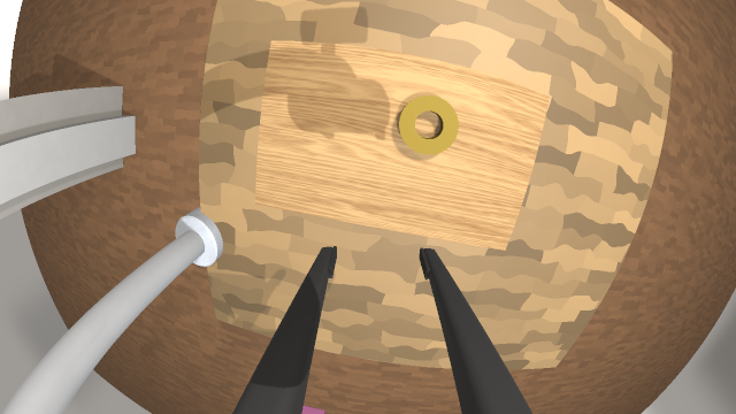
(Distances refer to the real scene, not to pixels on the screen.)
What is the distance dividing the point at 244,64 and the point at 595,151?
490 millimetres

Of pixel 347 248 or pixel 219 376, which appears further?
pixel 219 376

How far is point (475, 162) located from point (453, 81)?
0.334 ft

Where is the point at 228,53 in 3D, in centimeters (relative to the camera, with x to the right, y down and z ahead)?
(-18.5, -20.3, 29.2)

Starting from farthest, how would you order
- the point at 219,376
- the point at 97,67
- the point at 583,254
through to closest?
the point at 219,376
the point at 97,67
the point at 583,254

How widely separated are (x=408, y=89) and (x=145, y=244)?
5.338ft

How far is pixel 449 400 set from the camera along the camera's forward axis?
1393mm

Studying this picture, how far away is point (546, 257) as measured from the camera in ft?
1.15

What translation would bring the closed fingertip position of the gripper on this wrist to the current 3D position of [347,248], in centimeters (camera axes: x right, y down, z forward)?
(-3.3, 3.2, 21.8)

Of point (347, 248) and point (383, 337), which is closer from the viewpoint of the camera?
point (347, 248)

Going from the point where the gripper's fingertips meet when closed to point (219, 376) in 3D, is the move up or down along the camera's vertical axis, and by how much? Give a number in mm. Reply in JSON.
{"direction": "down", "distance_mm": 1228}

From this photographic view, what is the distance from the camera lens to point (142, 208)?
1.11 meters

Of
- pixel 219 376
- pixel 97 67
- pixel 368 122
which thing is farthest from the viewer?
pixel 219 376

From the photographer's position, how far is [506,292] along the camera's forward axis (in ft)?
1.23

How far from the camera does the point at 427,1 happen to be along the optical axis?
0.25m

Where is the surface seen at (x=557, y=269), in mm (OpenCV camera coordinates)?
(298, 99, 355)

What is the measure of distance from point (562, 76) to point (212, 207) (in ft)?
1.73

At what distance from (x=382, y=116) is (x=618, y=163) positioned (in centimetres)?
36.2

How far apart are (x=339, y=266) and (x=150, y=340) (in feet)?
7.67

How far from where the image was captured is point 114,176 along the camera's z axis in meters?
1.07

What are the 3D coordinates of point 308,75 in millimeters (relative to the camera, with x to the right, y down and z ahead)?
(-71, -157, 297)

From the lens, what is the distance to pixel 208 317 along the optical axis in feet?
4.32

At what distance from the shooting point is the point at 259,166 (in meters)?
0.34

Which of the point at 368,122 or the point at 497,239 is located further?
the point at 497,239

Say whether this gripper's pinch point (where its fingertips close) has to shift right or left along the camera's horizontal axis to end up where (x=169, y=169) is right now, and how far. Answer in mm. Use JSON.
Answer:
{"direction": "left", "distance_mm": 913}

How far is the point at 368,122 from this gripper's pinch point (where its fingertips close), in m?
0.20

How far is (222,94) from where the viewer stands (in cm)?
31.2
